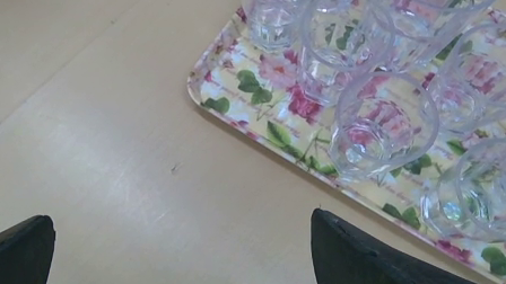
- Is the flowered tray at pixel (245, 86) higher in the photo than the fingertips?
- Yes
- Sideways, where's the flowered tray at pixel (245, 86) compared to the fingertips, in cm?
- Right by 4.7cm
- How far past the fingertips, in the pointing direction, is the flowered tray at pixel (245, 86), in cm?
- 20.8cm
